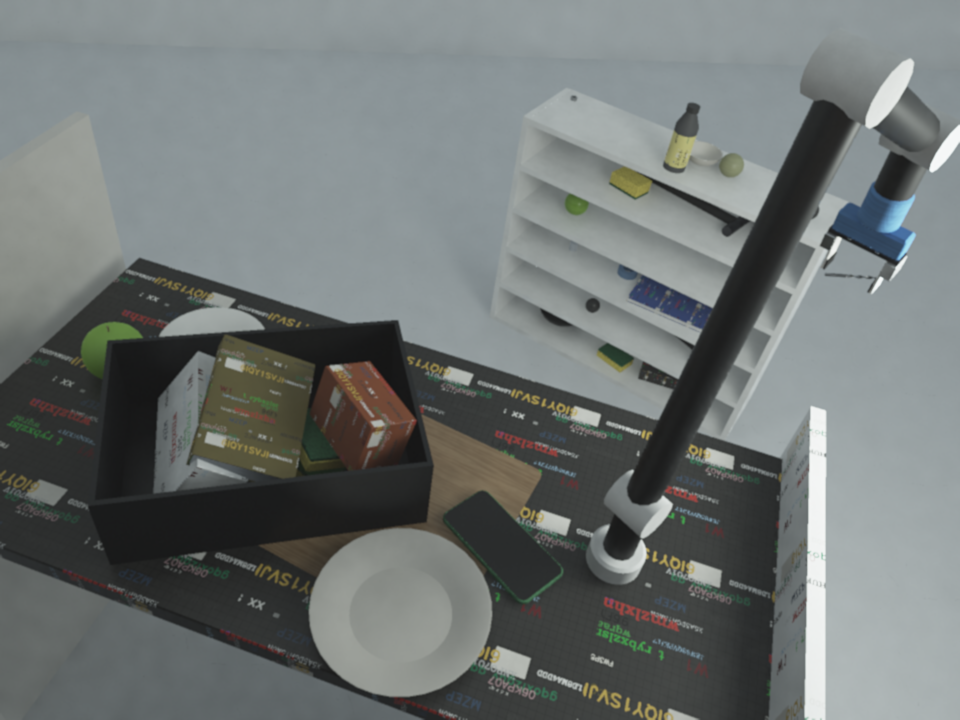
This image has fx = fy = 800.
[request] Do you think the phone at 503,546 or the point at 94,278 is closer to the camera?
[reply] phone at 503,546
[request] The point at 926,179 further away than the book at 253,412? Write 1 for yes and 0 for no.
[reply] 1
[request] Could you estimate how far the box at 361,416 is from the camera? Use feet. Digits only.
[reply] 3.1
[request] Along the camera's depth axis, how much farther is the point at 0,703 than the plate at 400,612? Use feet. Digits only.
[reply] 1.6
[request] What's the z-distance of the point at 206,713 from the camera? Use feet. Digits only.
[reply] 5.1
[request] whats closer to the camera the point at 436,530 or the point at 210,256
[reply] point at 436,530
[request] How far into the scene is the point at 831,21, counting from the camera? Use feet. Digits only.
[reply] 13.2
